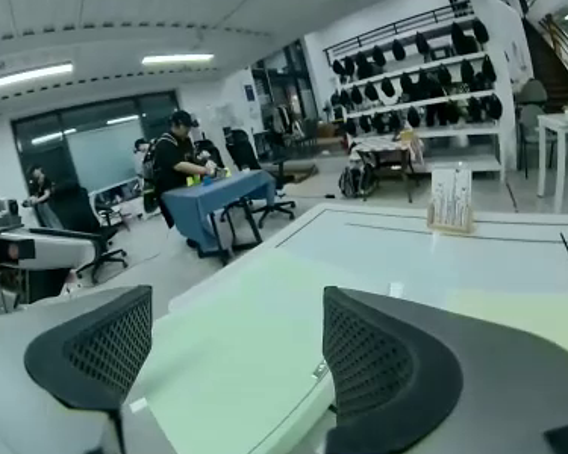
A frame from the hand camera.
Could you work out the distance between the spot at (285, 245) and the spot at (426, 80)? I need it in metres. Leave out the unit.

2.868

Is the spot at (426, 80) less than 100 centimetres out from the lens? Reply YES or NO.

NO.

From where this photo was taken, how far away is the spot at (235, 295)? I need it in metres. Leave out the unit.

0.456

